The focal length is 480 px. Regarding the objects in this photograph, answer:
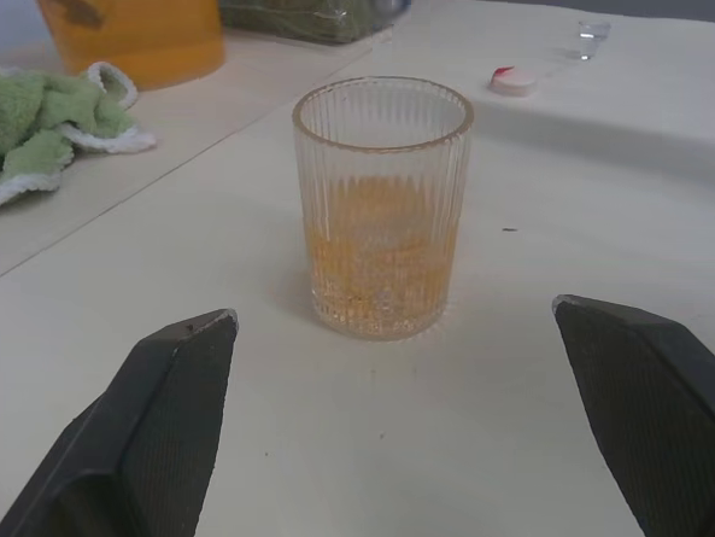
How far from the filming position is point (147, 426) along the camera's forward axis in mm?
61

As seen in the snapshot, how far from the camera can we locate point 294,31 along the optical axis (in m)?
0.543

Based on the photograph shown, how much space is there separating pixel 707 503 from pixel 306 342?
0.162 metres

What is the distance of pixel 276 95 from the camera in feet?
1.412

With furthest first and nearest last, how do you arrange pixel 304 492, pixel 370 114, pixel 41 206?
pixel 41 206 > pixel 370 114 > pixel 304 492

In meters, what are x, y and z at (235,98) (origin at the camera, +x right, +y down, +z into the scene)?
(-0.111, -0.155, 0.431)

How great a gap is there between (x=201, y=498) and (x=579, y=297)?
0.082 metres

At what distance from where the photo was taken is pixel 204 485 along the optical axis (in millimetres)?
80

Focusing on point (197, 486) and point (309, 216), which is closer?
point (197, 486)

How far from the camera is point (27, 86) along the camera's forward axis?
31.3cm

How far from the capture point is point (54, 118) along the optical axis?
1.061 ft

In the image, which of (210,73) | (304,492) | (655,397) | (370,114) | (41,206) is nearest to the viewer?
(655,397)

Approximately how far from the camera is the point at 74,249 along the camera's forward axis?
26.6cm

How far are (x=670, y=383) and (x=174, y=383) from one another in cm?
7.1

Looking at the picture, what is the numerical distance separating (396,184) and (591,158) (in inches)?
8.52

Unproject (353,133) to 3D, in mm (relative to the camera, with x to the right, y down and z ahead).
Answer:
(-2, -59, 209)

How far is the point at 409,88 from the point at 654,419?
0.547 ft

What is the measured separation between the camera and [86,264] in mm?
256

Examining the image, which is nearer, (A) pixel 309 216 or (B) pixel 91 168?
(A) pixel 309 216

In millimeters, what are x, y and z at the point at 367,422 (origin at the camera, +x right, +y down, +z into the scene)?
(3, 57, 176)

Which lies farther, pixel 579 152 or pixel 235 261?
pixel 579 152

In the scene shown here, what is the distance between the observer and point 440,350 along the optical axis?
20.2cm
